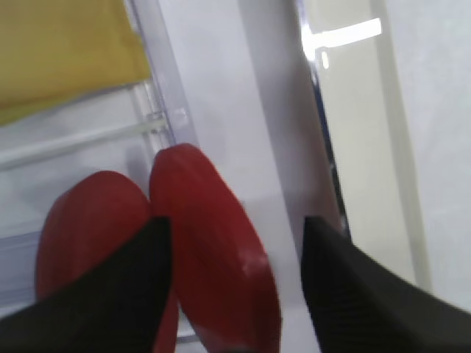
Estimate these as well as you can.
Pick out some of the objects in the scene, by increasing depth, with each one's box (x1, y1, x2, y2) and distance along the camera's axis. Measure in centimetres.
red oblong object: [150, 144, 281, 353]; 10.0 cm
clear plastic container: [0, 0, 196, 316]; 16.4 cm

